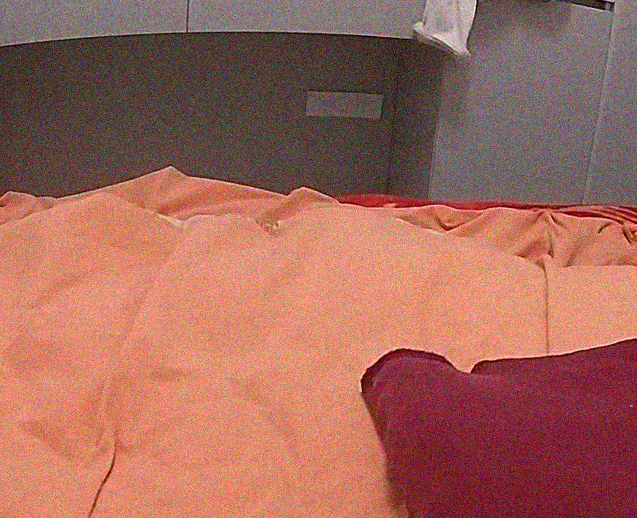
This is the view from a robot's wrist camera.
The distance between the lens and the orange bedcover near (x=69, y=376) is 0.48 m.
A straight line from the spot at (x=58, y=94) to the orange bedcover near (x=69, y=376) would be 1.85 m long.
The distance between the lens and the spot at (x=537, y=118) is 1.79 m.
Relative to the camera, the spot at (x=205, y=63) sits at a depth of 2.13 m.
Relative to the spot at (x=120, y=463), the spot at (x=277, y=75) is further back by 1.77 m.
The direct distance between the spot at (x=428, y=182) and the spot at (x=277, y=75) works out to 0.68 m.
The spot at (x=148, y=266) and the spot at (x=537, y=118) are 1.44 m apart.
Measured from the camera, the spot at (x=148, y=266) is 0.64 m away.
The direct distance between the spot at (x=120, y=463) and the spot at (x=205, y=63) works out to 1.89 m.
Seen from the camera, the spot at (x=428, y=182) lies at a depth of 1.85 m.
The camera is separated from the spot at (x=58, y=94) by 2.08 m.
